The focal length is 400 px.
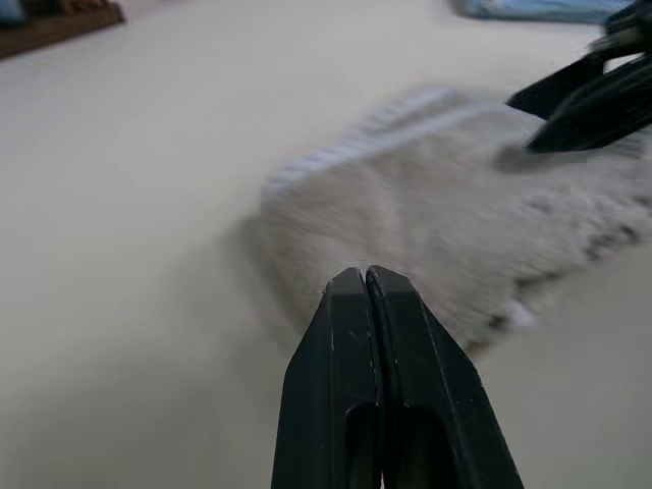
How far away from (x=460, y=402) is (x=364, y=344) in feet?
0.06

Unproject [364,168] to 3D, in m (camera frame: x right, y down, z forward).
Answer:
(0.018, -0.037, 0.190)

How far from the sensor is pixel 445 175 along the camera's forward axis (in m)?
0.19

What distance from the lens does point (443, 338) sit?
0.07 metres

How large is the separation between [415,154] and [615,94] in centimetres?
8.6

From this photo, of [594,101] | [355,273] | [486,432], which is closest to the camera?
[486,432]

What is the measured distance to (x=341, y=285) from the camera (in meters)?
0.08

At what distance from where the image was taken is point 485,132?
21.6 cm

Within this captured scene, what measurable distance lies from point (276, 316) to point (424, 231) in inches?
2.66

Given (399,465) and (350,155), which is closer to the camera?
(399,465)

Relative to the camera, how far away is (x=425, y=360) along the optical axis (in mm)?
64

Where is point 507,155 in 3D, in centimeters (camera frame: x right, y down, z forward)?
(9.1, -4.6, 20.0)

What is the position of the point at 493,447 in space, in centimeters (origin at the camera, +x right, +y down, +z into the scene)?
(2.3, 2.8, 5.4)

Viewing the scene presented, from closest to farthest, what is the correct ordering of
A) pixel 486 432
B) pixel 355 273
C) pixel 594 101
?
pixel 486 432
pixel 355 273
pixel 594 101

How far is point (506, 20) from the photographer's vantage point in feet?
1.30

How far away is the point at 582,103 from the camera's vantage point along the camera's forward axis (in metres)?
0.17

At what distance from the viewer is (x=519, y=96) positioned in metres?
0.24

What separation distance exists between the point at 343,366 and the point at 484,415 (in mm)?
22

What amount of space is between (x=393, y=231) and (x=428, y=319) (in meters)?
0.09

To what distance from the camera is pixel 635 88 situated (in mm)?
164

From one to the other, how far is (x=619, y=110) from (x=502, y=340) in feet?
0.37

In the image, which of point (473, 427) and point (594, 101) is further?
point (594, 101)

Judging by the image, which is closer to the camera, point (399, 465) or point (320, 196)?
point (399, 465)
